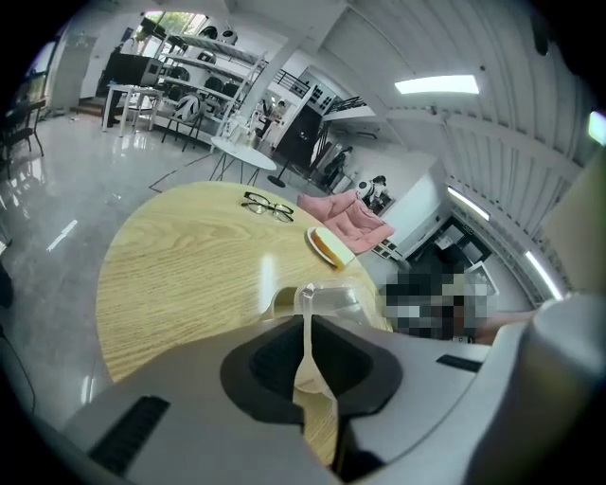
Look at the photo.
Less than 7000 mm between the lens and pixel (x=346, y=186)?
Yes.
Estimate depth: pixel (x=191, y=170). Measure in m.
Roughly 1.413 m.
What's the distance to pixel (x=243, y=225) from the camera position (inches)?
Roughly 10.4 in.
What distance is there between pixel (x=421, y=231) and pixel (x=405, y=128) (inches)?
Roughly 111.6 in.
